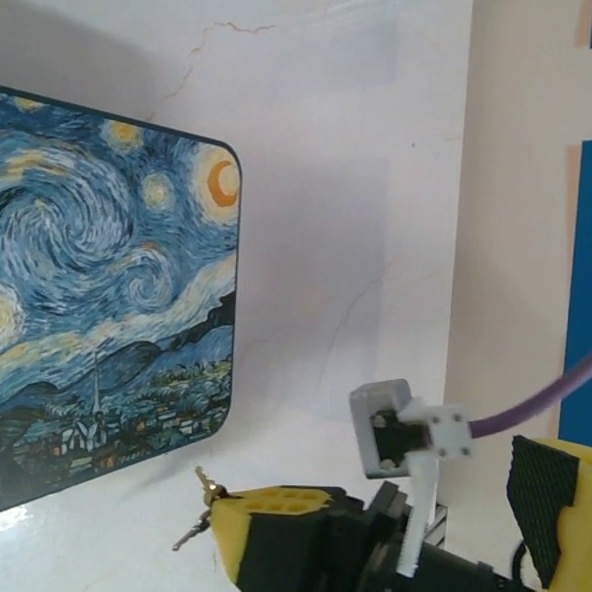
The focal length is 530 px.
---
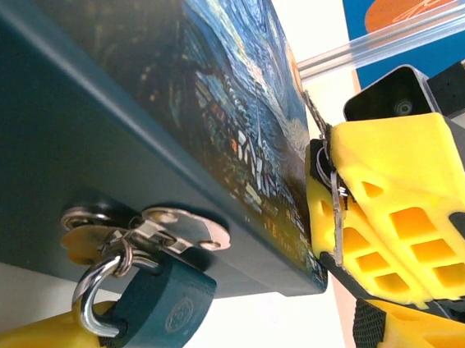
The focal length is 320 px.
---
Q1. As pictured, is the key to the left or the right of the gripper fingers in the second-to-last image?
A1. left

